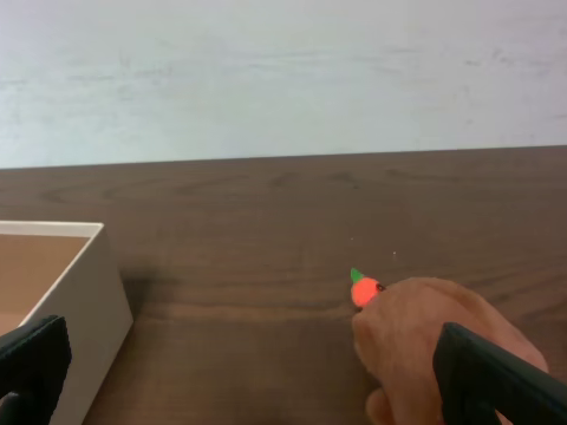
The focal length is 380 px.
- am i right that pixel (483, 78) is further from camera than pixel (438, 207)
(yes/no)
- yes
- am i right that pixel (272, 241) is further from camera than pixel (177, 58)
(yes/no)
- no
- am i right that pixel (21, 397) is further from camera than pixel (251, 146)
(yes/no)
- no
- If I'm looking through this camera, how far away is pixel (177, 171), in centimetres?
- 57.6cm
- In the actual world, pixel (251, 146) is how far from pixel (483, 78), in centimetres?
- 34.8cm
